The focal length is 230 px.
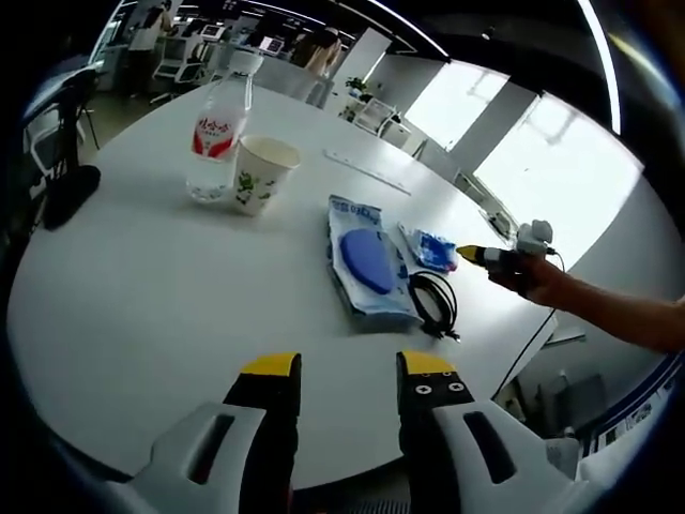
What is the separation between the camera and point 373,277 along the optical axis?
0.28 m

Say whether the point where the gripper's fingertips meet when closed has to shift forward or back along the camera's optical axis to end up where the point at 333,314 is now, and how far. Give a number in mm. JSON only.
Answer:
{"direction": "forward", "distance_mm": 100}

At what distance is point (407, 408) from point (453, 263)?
0.42 meters

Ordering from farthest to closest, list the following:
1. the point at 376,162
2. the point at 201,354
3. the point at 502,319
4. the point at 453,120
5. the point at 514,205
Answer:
the point at 453,120
the point at 514,205
the point at 376,162
the point at 502,319
the point at 201,354

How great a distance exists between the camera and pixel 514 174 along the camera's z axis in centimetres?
212.3

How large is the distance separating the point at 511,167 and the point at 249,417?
3.17 m

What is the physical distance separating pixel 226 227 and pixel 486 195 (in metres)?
2.93

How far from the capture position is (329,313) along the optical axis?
8.75 inches

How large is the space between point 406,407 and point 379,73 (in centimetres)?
636.2

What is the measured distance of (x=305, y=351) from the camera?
182 millimetres

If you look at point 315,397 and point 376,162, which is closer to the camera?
point 315,397

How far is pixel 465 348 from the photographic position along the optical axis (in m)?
0.30

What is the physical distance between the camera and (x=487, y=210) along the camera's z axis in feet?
7.68

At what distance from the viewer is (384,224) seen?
0.41 meters

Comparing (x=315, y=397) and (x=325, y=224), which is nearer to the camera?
(x=315, y=397)

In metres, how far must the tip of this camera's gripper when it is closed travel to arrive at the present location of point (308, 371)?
0.07

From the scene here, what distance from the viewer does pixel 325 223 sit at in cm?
31.9

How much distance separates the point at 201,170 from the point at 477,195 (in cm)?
281.0

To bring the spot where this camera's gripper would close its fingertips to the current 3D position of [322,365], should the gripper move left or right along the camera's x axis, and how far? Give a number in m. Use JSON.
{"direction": "left", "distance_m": 0.021}

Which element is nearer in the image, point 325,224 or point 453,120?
point 325,224

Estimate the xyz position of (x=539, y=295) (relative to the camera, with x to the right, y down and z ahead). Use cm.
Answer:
(30.7, 6.3, 26.3)

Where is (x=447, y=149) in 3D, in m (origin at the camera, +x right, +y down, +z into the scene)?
(1.518, -1.635, 2.973)

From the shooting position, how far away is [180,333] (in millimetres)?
130

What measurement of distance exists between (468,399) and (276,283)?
0.19 meters

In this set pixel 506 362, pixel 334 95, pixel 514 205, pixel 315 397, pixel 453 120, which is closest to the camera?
pixel 315 397

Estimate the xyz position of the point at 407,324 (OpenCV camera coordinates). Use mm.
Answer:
(73, 87, 270)

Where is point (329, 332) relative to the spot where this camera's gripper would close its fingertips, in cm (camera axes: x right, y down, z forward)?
(-1.7, 2.3, 8.3)
